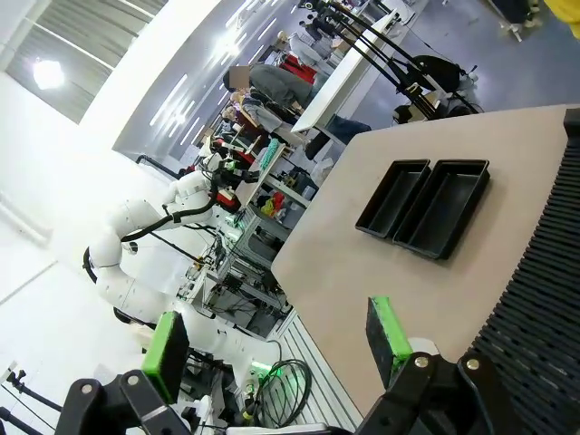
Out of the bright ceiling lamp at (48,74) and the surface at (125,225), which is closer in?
The surface at (125,225).
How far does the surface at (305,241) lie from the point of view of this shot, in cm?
103.2 centimetres.
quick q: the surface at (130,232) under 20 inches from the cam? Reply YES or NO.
NO.
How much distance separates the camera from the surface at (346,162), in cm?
110.1 centimetres.
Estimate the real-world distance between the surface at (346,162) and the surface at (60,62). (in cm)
406.4 centimetres.
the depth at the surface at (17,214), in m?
3.213 metres.
